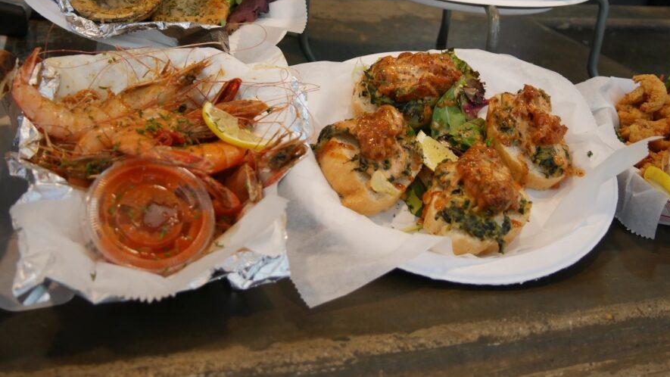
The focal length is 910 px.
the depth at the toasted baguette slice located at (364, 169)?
644 millimeters, roughly.
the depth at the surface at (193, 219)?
553 millimeters, roughly.
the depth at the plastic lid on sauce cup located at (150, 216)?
551 millimeters, roughly.
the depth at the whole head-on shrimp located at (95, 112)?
606 millimeters, roughly.
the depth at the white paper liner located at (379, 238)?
591 millimeters, roughly.
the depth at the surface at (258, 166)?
594 millimeters, roughly.
